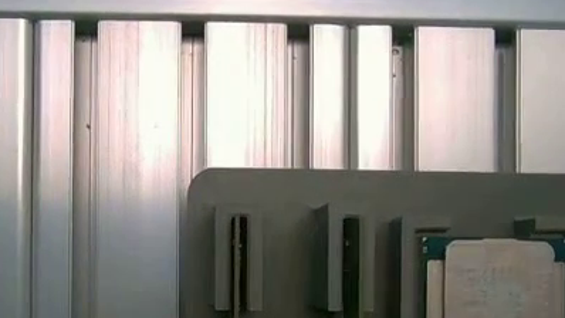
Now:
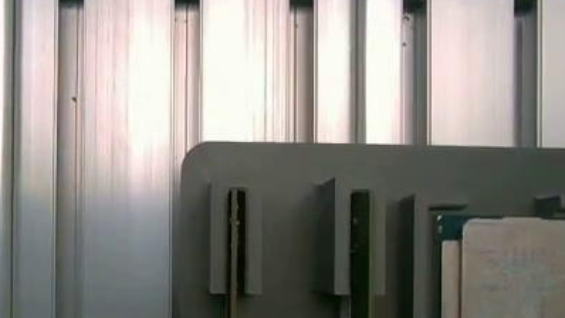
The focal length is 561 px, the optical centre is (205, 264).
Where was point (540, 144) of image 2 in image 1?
[518, 167]
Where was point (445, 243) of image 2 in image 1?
[429, 262]
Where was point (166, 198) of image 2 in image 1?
[174, 216]
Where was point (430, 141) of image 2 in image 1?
[417, 164]
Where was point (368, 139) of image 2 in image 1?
[360, 164]
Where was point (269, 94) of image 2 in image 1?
[268, 123]
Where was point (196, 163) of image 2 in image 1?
[201, 189]
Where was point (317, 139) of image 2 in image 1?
[313, 164]
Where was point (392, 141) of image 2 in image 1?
[382, 165]
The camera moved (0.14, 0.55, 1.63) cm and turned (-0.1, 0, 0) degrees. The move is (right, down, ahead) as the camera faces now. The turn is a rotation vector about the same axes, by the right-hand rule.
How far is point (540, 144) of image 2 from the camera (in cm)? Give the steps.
In image 1: (518, 167)
Lens distortion: small
Without the rotation = (518, 167) rotated by (0.1, 0, 0) degrees = (518, 166)
Parallax in x = 518 − 540 = -22 px
Pixels from centre = 518 − 205 = 313 px
Depth = (focal length × move right − pixels from centre × move ahead) ÷ parallax = (561 × 0.14 − 313 × 1.63) ÷ (-22) = (78.54 − 510.19) ÷ (-22) = -431.65 ÷ (-22) = 19.6 cm
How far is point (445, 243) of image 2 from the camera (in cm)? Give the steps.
In image 1: (429, 262)
Lens distortion: small
Without the rotation = (429, 262) rotated by (0.1, 0, 0) degrees = (429, 261)
Parallax in y = 261 − 243 = 18 px
Pixels from centre = 261 − 264 = -3 px
Depth = (focal length × move down − pixels from centre × move ahead) ÷ parallax = (561 × 0.55 − (-3) × 1.63) ÷ 18 = (308.55 − (-4.89)) ÷ 18 = 313.44 ÷ 18 = 17.4 cm
